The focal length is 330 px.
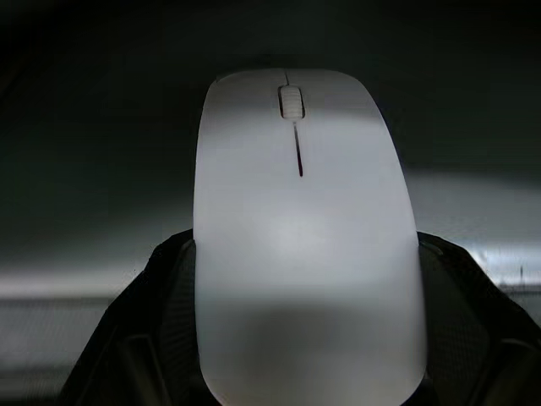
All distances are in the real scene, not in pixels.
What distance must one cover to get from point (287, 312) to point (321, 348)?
1.1 cm

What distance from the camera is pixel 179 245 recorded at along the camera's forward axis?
8.1 cm

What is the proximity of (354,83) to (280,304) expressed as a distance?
0.078 metres

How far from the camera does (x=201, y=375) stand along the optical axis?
76 mm

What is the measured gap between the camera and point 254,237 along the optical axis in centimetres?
8.1

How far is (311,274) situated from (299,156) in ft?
0.107

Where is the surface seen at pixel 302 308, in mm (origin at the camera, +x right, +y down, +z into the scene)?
(7, 24, 75)

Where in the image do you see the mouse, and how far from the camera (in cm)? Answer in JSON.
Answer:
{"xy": [304, 245], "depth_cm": 8.0}

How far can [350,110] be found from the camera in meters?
0.102

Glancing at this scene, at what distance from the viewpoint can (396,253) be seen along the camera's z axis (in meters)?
0.081

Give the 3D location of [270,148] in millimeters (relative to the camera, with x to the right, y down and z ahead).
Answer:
(0, -15, 93)

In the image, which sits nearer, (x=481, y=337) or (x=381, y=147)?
(x=481, y=337)

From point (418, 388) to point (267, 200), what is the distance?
2.30 inches

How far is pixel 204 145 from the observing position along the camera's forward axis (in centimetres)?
9.4

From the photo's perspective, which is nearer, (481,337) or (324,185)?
(481,337)

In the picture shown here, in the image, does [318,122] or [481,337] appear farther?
[318,122]

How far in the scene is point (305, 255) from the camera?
0.260 ft

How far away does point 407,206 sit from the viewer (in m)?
0.087
